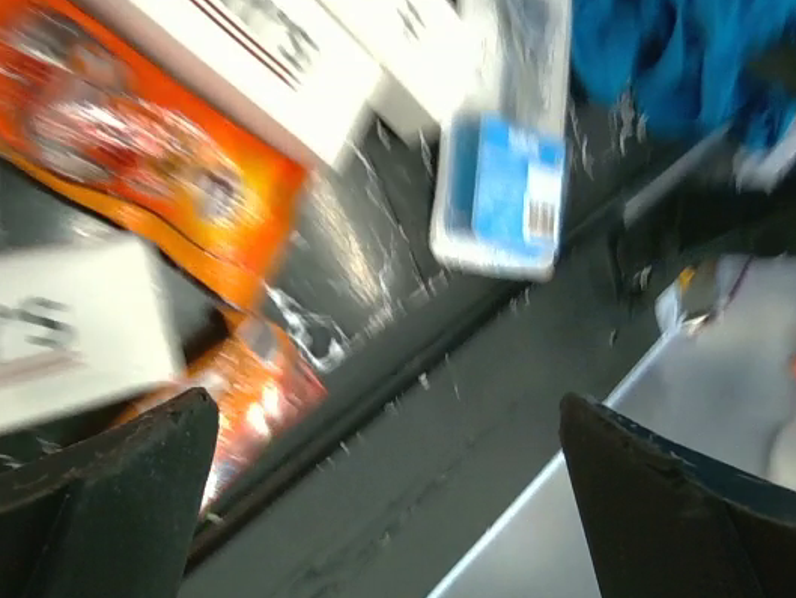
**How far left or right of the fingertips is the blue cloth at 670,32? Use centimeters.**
The lateral shift required before the jaws line up with the blue cloth at 670,32 is 18.7 cm right.

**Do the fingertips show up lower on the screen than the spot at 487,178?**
Yes.

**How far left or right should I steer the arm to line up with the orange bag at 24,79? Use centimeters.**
The arm's lateral step to align the jaws with the orange bag at 24,79 is 12.8 cm left.

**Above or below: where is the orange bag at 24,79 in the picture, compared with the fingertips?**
In the picture, the orange bag at 24,79 is above the fingertips.

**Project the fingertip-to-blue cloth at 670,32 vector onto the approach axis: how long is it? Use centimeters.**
The forward distance from the fingertips along the gripper's pointing direction to the blue cloth at 670,32 is 33.7 cm.

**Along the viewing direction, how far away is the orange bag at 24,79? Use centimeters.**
From the lens, the orange bag at 24,79 is about 19.9 cm away.

